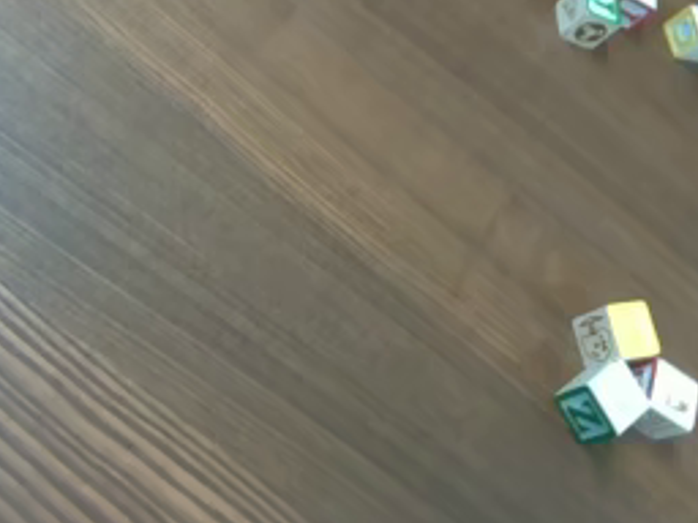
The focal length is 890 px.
Planning a pinch grasp: is the baseball cube at 603,404 narrower than the 2 cm finger gap? Return a boolean. False
